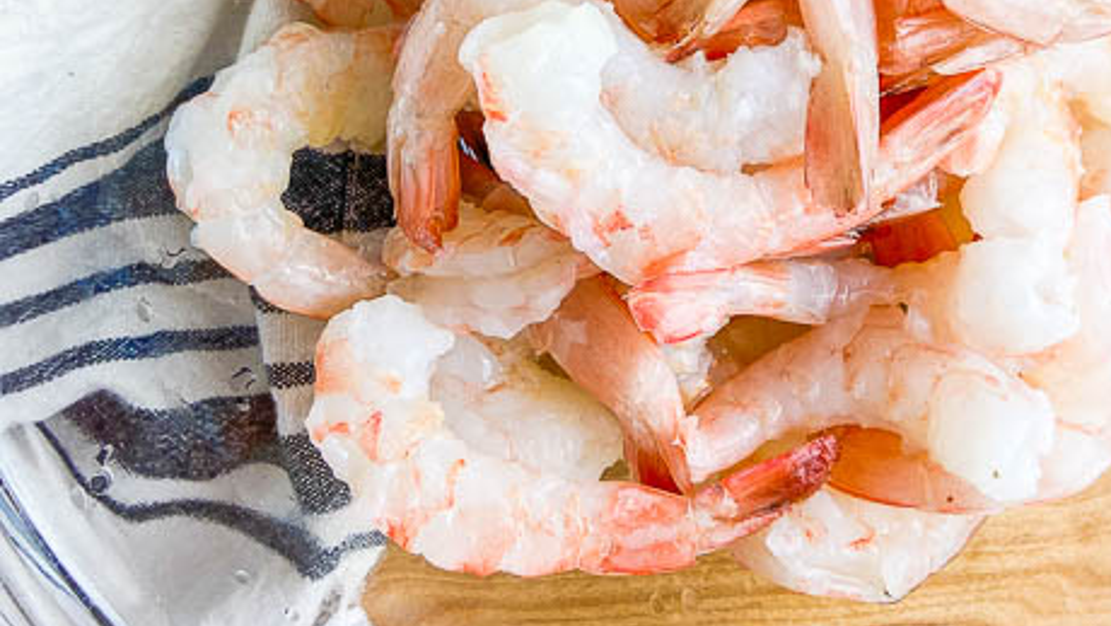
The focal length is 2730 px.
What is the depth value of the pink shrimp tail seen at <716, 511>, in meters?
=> 0.492
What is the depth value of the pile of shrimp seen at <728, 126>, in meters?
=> 0.479
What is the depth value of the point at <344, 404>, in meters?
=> 0.476
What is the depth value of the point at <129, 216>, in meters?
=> 0.536
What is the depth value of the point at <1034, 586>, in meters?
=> 0.548
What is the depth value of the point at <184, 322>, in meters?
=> 0.537
